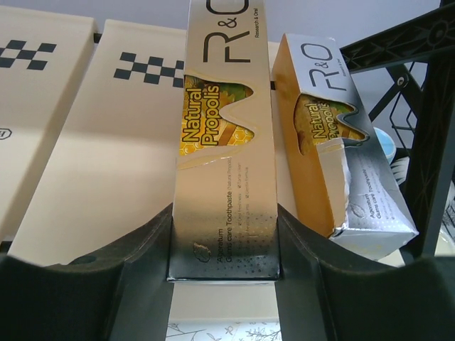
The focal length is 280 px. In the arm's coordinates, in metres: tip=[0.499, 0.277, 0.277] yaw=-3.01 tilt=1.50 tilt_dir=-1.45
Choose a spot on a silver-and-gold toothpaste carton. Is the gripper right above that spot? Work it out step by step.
Silver-and-gold toothpaste carton: at (224, 142)
Spot straight below the gripper: (225, 209)
Error right in the picture ≈ -0.005 m
Error up in the picture ≈ 0.019 m
Picture right, in the arm's axes = (cos(yaw), sin(yaw)) = (cos(-3.01), sin(-3.01)) = (-0.991, -0.131)
Picture up, in the arm's axes = (-sin(yaw), cos(yaw)) = (0.131, -0.991)
Move = error right × picture right + error up × picture up = -0.005 × (-0.991, -0.131) + 0.019 × (0.131, -0.991) = (0.007, -0.018) m
Target = tip + move = (0.499, 0.277) + (0.007, -0.018) = (0.506, 0.259) m
Distance to move = √(0.007² + (-0.018)²) = 0.019 m
Lined up (within 0.02 m)? 0.019 < 0.02, so yes
